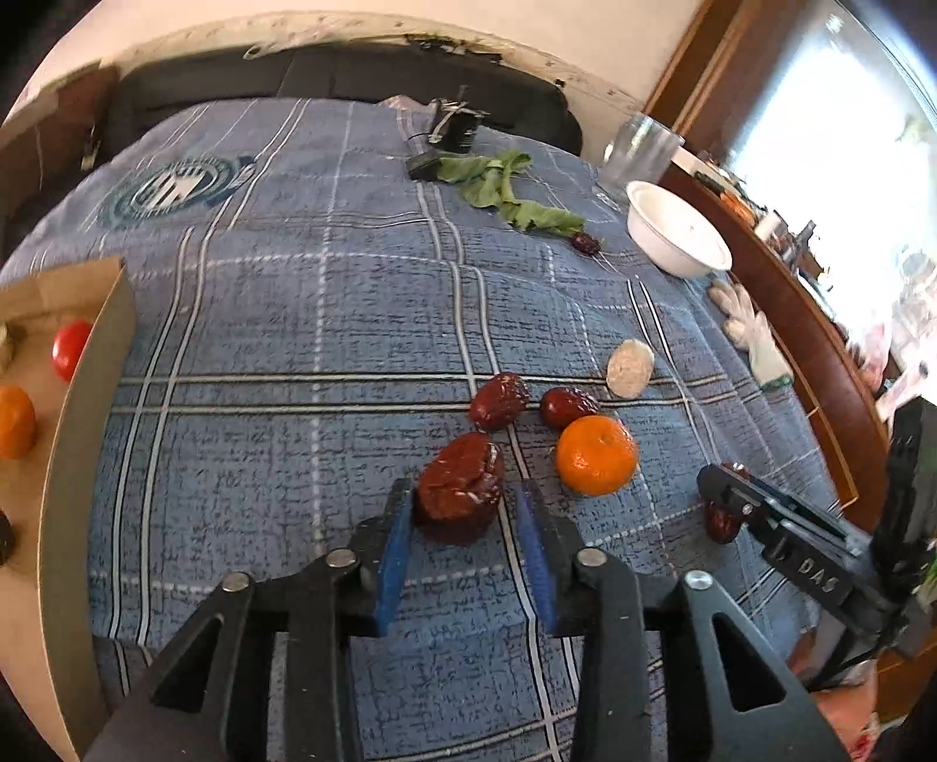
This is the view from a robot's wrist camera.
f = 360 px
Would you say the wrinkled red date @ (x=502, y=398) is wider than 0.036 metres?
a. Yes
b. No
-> b
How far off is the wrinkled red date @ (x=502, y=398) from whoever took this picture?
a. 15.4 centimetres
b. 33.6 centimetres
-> a
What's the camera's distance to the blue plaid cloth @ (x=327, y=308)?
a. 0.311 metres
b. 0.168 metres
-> b
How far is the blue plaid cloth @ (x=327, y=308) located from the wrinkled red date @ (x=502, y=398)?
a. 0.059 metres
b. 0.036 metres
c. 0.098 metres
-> c
